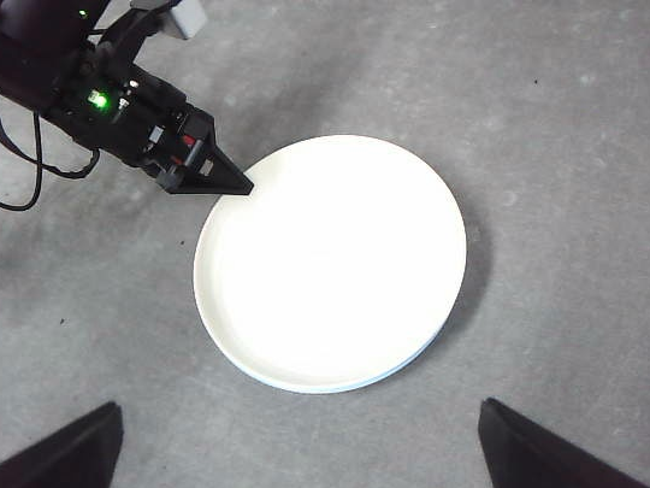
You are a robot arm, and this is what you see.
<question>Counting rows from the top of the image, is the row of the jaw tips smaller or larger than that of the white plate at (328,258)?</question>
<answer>larger</answer>
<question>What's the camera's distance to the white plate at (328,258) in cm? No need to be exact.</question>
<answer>43 cm</answer>
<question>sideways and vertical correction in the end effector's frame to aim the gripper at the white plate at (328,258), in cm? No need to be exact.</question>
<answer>2 cm to the right / 6 cm down</answer>
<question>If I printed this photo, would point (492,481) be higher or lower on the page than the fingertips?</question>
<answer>lower</answer>
